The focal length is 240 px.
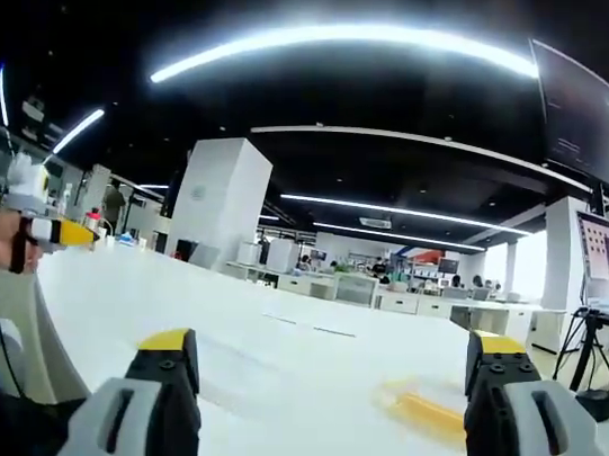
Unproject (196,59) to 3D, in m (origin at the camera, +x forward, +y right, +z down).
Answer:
(1.813, -1.182, -1.737)

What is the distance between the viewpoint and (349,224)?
557.0 cm

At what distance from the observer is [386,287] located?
3.119 meters

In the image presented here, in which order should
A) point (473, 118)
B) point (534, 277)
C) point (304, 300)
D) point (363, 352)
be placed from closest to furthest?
1. point (363, 352)
2. point (304, 300)
3. point (473, 118)
4. point (534, 277)

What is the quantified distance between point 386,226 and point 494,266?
3.357 meters

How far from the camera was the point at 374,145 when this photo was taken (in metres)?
3.167

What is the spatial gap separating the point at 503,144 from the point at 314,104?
257.4 cm

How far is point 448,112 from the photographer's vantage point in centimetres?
213.0

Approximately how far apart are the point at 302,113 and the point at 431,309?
111.39 inches

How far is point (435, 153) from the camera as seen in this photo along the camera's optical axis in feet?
9.571

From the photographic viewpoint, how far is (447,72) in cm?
162.0

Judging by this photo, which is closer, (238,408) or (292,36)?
(238,408)

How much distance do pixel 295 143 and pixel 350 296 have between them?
2450 millimetres

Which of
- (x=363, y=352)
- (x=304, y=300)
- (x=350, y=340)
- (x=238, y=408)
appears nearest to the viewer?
(x=238, y=408)

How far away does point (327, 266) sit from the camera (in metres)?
5.722

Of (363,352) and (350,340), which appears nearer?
(363,352)

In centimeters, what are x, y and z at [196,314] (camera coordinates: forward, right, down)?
(49.5, -26.0, 20.1)

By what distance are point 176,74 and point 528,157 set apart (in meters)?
4.892

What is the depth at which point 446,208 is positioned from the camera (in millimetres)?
4501

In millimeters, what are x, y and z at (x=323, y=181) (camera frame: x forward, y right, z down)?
(4681, 374, -923)

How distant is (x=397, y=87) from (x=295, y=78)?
1117 millimetres

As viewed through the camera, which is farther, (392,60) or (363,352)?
(392,60)

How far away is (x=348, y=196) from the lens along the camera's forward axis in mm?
5104
